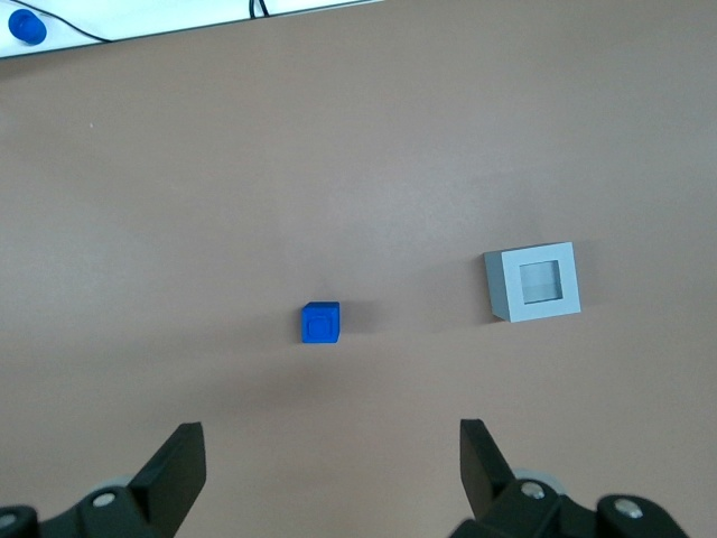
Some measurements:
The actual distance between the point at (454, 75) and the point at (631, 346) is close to 470 millimeters.
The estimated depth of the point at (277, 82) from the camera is 609 millimeters.
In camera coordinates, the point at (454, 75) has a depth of 610 millimeters.
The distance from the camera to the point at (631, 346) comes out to 627 millimeters.
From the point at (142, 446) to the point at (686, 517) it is 812 millimeters.
